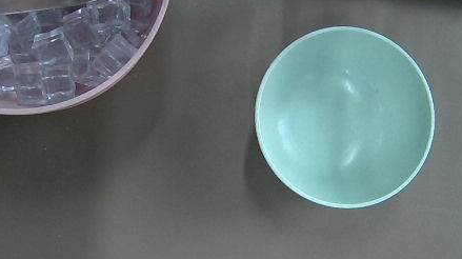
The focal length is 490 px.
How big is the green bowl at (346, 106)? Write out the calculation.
True size: about 13.4 cm
Opposite edges: (345, 27), (345, 207)
Size in the image = 207 - 27 = 180 px
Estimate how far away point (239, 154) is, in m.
0.41
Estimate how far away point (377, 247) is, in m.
0.41
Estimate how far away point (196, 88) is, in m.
0.41
